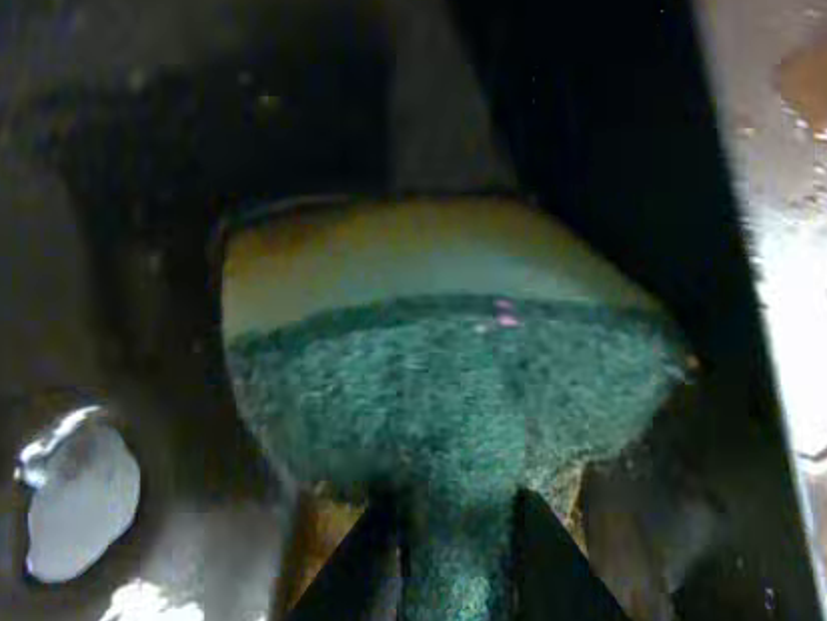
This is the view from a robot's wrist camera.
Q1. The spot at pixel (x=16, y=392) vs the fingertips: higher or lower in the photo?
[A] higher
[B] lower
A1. [A] higher

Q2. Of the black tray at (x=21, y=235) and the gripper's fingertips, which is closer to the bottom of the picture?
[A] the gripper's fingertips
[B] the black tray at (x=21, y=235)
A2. [A] the gripper's fingertips

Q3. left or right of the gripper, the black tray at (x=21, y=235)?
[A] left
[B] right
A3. [A] left

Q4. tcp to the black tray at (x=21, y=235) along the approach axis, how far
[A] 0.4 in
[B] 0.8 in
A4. [A] 0.4 in

